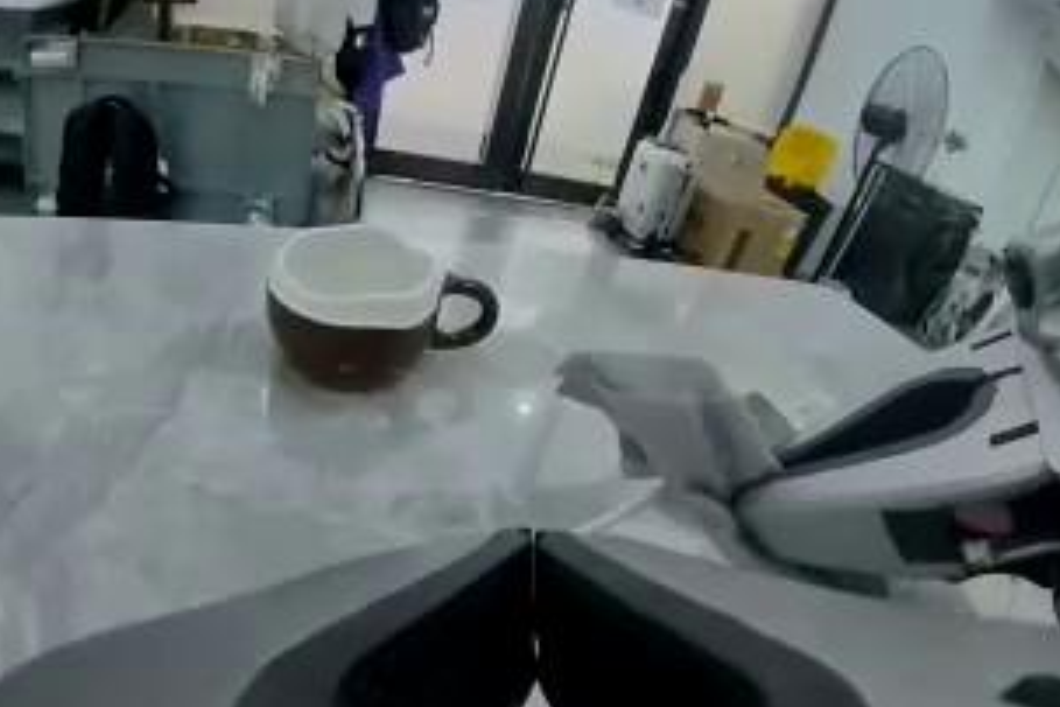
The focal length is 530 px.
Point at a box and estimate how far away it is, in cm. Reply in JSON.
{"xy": [750, 236], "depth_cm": 246.9}
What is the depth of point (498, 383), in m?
0.336
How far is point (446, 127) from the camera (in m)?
2.656
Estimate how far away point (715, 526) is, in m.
0.174
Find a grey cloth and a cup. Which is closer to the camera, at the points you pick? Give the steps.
Grey cloth: at (711, 442), depth ≈ 17.8 cm
Cup: at (351, 299), depth ≈ 26.3 cm
Comparison: 17.8 < 26.3
Answer: grey cloth
